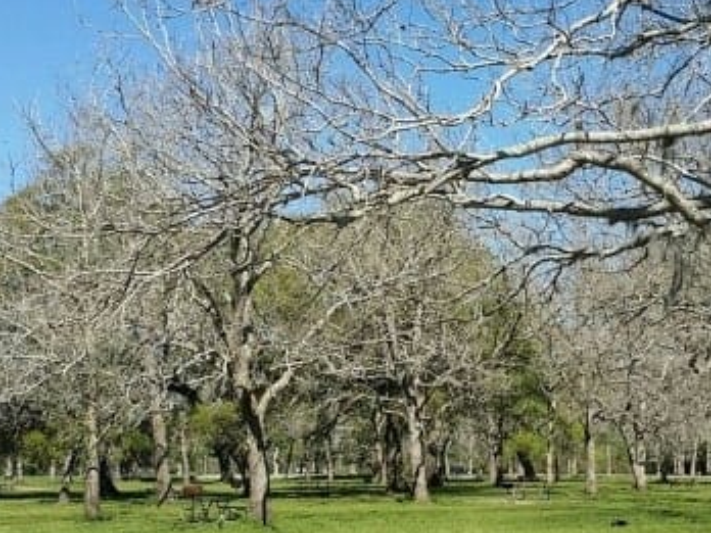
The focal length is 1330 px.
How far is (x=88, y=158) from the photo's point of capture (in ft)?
81.5

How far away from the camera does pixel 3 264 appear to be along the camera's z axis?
36182 millimetres

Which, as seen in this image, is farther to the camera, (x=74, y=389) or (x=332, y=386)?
(x=332, y=386)

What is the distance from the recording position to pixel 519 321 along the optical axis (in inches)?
506

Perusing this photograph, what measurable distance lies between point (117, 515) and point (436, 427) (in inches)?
727

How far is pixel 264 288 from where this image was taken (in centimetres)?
3902

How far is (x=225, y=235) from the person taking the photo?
26.6ft

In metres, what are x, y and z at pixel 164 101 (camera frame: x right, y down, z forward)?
(-2.96, -2.58, 20.92)

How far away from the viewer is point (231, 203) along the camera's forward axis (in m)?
7.86

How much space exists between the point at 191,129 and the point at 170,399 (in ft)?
86.5

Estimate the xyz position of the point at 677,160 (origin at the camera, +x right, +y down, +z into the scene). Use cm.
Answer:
(239, -79, 969)

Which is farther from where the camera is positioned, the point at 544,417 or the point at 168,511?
the point at 544,417

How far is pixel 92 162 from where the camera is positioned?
23876 millimetres

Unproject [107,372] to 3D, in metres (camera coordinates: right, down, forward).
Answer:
(-5.19, 2.23, 28.30)

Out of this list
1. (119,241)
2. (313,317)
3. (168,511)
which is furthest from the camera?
(168,511)

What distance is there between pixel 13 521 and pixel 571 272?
22.9m

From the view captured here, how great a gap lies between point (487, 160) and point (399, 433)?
142 feet

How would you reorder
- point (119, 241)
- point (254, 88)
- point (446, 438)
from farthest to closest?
point (446, 438) > point (254, 88) > point (119, 241)

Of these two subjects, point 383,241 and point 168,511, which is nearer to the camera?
point 383,241

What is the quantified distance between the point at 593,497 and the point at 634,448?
5.98 metres

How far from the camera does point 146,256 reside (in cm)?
853

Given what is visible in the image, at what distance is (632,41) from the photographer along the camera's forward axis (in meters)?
8.59

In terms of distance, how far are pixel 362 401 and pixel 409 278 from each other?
2966cm
